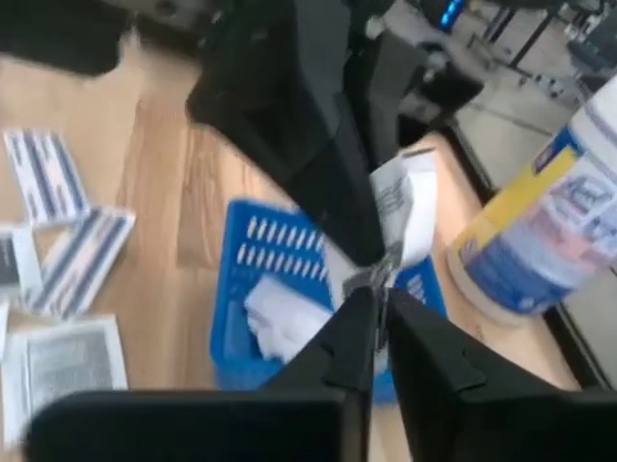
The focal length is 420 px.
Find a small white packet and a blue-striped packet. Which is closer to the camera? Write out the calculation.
Small white packet: at (64, 358), depth: about 21.8 cm
Blue-striped packet: at (81, 256), depth: about 25.8 cm
Compare the depths: 21.8 < 25.8
Closer to the camera: small white packet
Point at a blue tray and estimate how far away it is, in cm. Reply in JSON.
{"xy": [273, 239], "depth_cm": 28.9}
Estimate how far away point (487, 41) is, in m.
4.787
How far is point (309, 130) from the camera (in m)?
0.127
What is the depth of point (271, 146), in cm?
13.4
